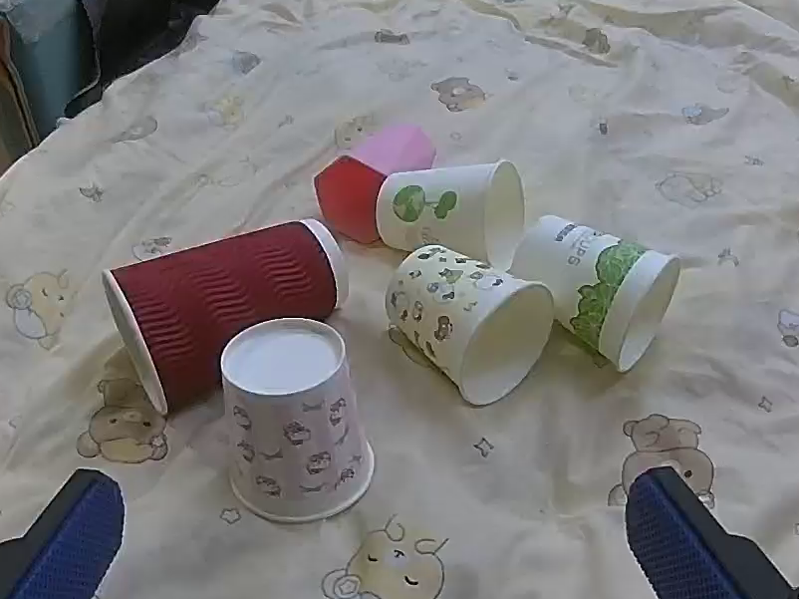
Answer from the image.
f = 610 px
Which direction would be a mistaken instruction for sliding from the patterned paper cup at pixel (484, 323) over to the green-print cup at pixel (611, 287) in this image, right or left?

left

Rotating the image by a half turn, which half holds the green-print cup at pixel (611, 287), right or left?

left

If a laser dot intended for the patterned paper cup at pixel (484, 323) fell on the large red ribbed cup at pixel (179, 305), would the dot be off to the right or left of where it should be?

left

